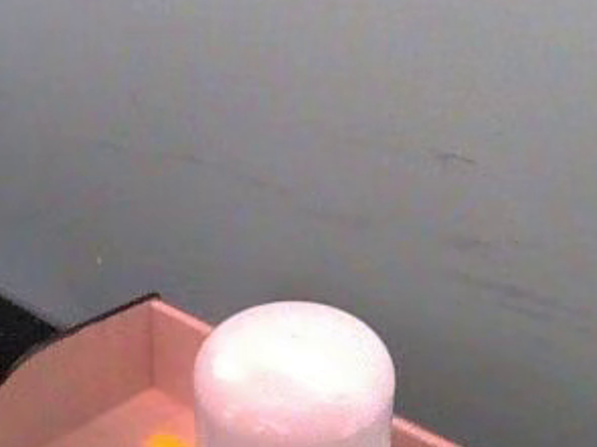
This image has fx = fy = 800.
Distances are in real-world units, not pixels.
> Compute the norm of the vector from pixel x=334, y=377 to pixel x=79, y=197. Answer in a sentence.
It comes to 50.8 cm.
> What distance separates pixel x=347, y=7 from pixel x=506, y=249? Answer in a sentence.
It's about 14.3 cm.
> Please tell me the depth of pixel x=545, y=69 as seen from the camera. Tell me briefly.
Maybe 35.2 cm.
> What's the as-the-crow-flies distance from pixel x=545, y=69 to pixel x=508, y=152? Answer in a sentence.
It comes to 4.1 cm.
